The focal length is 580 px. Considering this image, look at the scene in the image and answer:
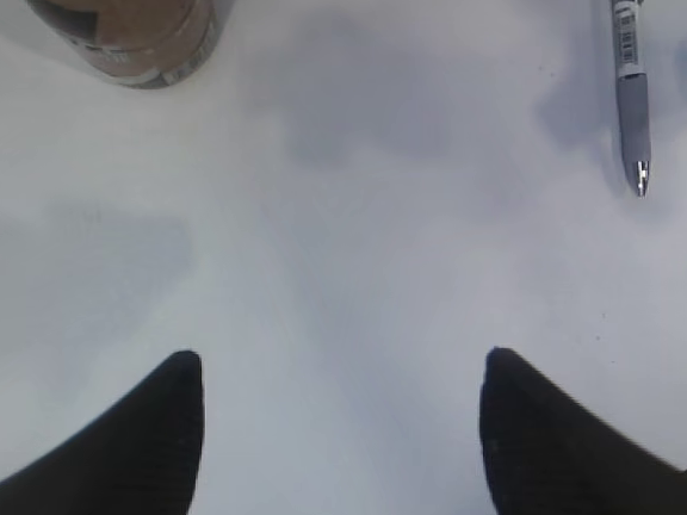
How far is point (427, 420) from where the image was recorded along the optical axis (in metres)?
0.275

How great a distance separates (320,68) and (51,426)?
0.640ft

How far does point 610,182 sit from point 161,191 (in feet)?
0.680

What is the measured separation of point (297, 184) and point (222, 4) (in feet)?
0.280

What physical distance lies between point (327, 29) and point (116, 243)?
0.437 ft

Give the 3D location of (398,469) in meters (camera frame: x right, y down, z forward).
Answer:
(0.025, 0.097, 0.275)

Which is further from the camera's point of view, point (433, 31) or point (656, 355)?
point (656, 355)

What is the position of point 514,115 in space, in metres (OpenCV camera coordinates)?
(0.079, -0.066, 0.273)

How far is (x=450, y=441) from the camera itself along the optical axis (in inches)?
10.91

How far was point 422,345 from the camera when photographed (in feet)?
0.896

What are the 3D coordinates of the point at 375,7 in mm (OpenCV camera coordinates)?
(14, -113, 263)

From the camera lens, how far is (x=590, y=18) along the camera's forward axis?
276mm

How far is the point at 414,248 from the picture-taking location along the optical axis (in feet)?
0.888

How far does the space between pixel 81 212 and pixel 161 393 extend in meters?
0.180

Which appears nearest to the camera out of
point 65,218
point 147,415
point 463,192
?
point 147,415

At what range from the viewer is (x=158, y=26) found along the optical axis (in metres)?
0.188

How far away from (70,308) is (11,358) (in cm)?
3.2

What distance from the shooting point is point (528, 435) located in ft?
0.315

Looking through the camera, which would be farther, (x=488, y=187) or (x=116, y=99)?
(x=488, y=187)

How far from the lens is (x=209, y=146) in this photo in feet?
0.843

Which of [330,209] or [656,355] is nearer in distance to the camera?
[330,209]

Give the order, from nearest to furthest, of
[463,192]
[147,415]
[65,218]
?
[147,415], [65,218], [463,192]

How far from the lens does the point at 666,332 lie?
28.8 centimetres
